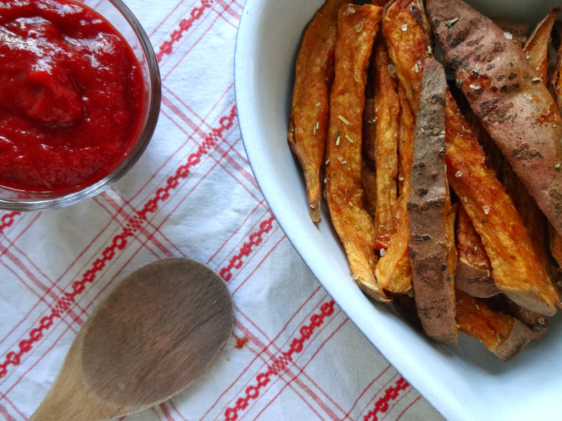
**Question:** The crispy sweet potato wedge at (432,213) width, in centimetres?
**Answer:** roughly 1.5 centimetres

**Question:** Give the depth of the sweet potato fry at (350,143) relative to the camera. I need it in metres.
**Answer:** Its depth is about 0.284 metres.

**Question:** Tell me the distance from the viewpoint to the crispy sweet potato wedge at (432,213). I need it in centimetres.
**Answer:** It's roughly 26.2 centimetres from the lens.

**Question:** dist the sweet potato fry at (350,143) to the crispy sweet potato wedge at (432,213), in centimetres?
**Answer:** roughly 4.8 centimetres

